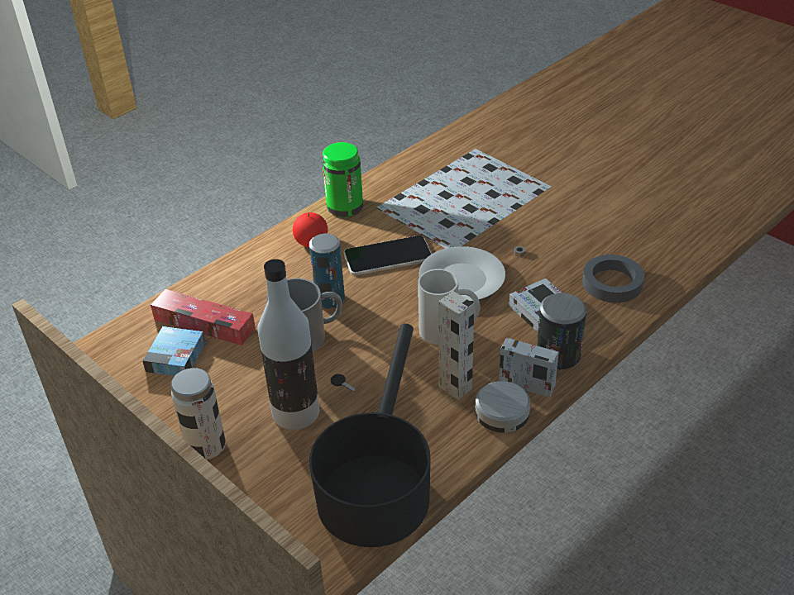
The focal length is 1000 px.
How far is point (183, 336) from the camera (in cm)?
169.9
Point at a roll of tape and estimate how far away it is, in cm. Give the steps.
Pixel: (610, 291)
Endpoints: (583, 278), (643, 278)
Apparent span = 643 − 583 = 60 px
Actual span ≈ 10.7 cm
Depth = focal length × actual span / apparent span = 1000 × 10.7 / 60 = 178.3 cm
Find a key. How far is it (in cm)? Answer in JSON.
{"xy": [341, 382], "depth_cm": 163.8}
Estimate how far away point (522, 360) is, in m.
1.574
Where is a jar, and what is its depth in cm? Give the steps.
Pixel: (342, 179)
Endpoints: (340, 142), (345, 216)
Apparent span = √((345 − 340)² + (216 − 142)²) = 74 px
Actual span ≈ 14.6 cm
Depth = focal length × actual span / apparent span = 1000 × 14.6 / 74 = 197.3 cm
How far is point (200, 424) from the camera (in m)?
1.468
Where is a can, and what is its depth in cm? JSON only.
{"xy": [327, 267], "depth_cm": 171.4}
